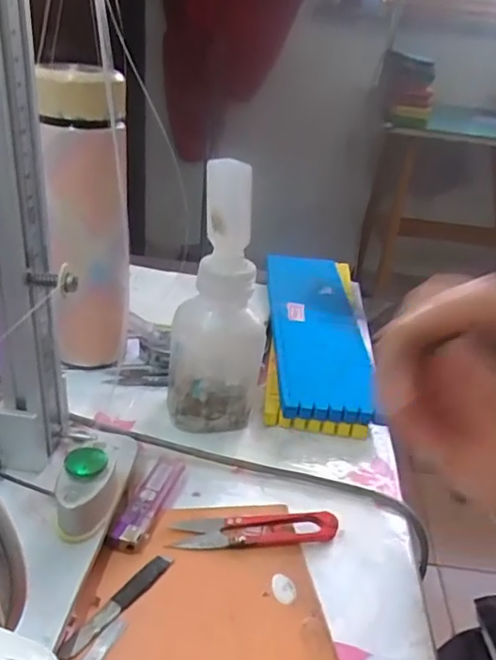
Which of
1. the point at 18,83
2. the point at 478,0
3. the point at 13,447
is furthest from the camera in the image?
the point at 478,0

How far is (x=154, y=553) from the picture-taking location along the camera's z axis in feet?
1.073

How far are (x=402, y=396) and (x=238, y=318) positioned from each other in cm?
20.5

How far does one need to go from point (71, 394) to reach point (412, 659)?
30.5cm

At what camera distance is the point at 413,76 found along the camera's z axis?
156.6cm

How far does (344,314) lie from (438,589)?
55.2cm

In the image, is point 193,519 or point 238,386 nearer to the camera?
point 193,519

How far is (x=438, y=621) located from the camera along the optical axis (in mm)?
879

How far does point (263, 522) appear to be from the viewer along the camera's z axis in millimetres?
355

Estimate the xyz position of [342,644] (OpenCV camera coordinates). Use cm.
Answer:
(4.9, 16.2, 29.2)

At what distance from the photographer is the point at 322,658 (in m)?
0.283

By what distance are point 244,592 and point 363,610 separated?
0.215 ft

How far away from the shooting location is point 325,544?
35.1 cm

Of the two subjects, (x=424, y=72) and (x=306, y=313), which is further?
(x=424, y=72)

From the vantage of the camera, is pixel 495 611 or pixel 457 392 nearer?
pixel 457 392

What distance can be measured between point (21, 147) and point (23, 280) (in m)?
0.064

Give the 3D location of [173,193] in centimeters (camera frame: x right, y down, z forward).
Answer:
(-22.5, -40.2, 183.0)

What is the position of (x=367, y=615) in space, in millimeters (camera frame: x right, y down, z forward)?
(65, 155, 311)

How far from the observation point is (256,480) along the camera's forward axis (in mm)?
396

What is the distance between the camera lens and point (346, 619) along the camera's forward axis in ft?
1.007

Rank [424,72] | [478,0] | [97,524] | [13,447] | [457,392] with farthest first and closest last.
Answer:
[478,0] → [424,72] → [13,447] → [97,524] → [457,392]

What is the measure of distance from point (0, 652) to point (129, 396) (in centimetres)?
35.0

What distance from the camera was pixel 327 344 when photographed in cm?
55.8
